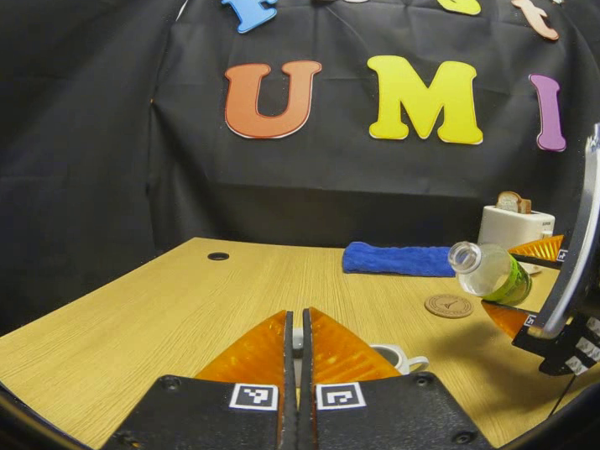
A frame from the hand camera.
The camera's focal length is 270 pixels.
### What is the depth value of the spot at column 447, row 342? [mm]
About 283 millimetres.

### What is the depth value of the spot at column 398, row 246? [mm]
About 699 millimetres.

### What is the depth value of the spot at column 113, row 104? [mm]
About 590 millimetres.

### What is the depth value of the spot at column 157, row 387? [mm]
About 64 millimetres.

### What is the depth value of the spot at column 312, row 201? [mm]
About 706 millimetres.

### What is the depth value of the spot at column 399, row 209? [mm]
About 670 millimetres.

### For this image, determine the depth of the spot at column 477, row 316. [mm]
About 331 millimetres.

